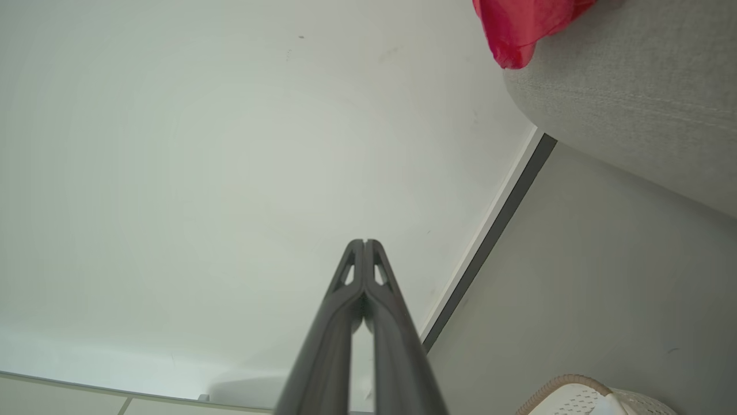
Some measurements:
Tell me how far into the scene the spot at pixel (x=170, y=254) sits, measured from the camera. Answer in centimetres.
71.2
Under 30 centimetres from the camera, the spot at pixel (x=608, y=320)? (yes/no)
no
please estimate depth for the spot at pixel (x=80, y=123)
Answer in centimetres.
53.4
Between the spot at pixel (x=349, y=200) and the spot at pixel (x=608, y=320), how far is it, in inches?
21.4
